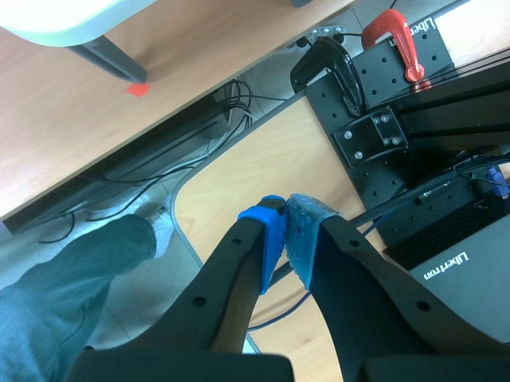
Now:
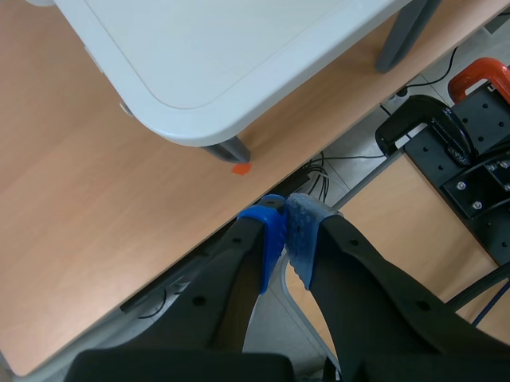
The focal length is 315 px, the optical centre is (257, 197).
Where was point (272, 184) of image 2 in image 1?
[170, 110]
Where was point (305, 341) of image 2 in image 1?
hidden
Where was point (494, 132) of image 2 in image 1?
[387, 87]
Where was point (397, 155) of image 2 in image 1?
[297, 97]
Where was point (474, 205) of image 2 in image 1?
[356, 155]
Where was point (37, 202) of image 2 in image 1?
out of view
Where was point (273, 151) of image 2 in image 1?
[175, 74]
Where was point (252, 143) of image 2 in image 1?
[149, 63]
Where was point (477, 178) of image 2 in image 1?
[363, 129]
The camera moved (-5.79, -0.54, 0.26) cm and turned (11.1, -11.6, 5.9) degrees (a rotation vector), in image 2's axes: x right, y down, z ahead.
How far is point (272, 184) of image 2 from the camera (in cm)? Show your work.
In image 1: (170, 110)
Lens distortion: small
Corrected for the turn = (170, 110) rotated by (-11.1, 11.6, -5.9) degrees = (233, 181)
Disparity in x = 233 - 272 = -39 px
Pixels from centre = 233 - 257 = -24 px
Depth = (focal length * move right - pixels from centre * move ahead) / disparity = (315 * (-5.79) - (-24) * 0.26) / (-39) = (-1823.85 - (-6.24)) / (-39) = -1817.61 / (-39) = 46.6 cm
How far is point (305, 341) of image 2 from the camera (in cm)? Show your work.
In image 1: hidden, so can't triangulate
Estimated depth: about 118.9 cm
